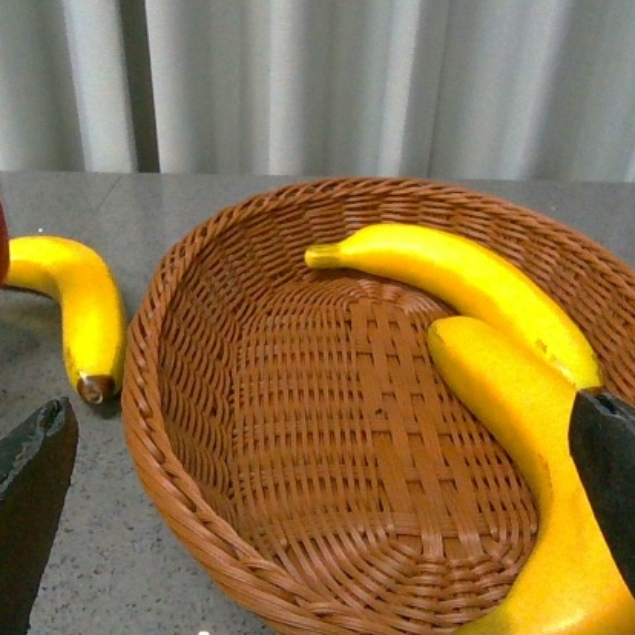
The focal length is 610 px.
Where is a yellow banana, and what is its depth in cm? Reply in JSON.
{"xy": [457, 270], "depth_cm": 37.1}
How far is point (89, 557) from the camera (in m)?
0.253
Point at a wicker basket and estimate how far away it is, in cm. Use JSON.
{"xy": [307, 454], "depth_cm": 28.4}
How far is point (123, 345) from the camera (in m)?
0.333
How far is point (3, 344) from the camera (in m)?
0.378
